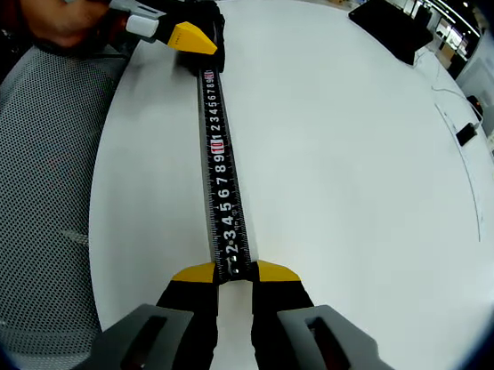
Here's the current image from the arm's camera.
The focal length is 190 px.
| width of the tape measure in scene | 21 mm. |
